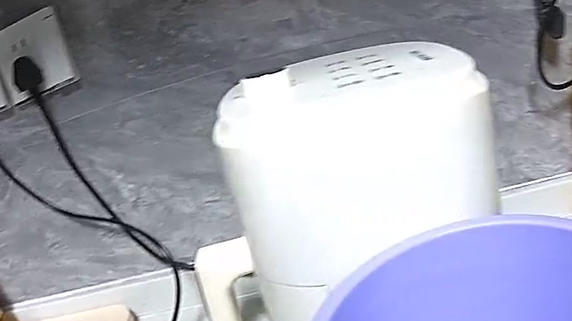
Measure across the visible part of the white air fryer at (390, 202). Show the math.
Physical size: about 18.0 cm
Edge pixels: (241, 218), (497, 192)
Size in pixels = sqrt((497 - 241)^2 + (218 - 192)^2) = 257 px
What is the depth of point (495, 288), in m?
0.301
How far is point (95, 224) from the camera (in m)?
0.577
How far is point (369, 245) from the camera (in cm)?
32.0
